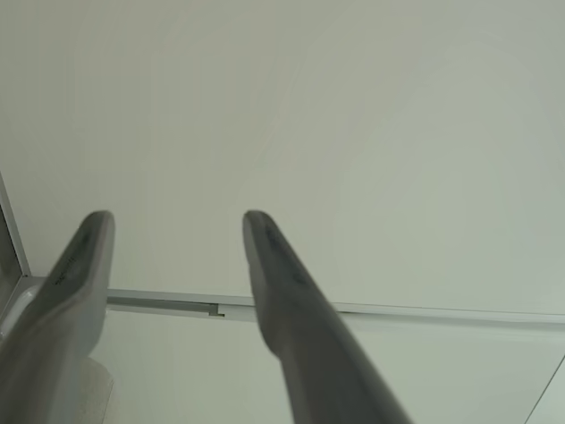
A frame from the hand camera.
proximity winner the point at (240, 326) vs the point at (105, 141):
point at (105, 141)
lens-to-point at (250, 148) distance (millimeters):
740
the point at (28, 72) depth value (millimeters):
625
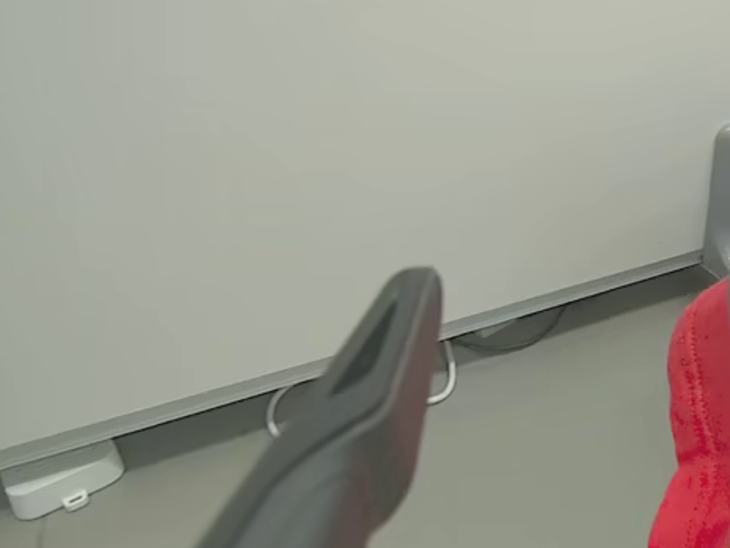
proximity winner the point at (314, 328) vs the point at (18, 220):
point at (18, 220)
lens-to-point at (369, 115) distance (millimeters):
684
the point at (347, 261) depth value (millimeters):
754
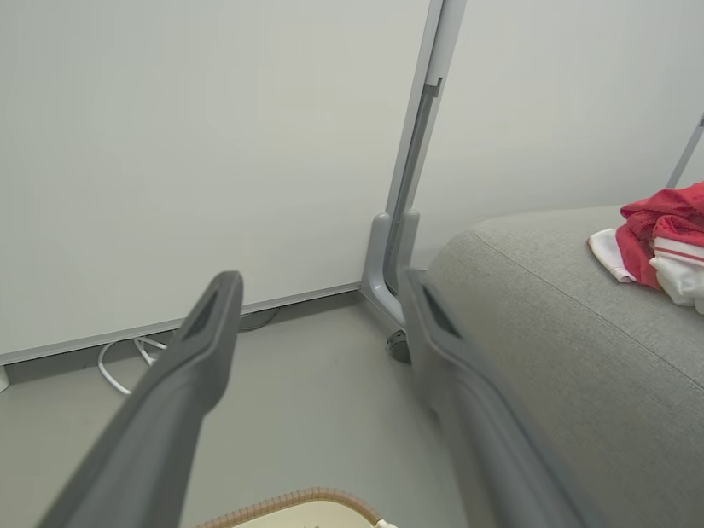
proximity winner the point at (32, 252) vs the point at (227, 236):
point at (32, 252)
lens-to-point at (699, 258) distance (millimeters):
411
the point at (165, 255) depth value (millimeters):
644
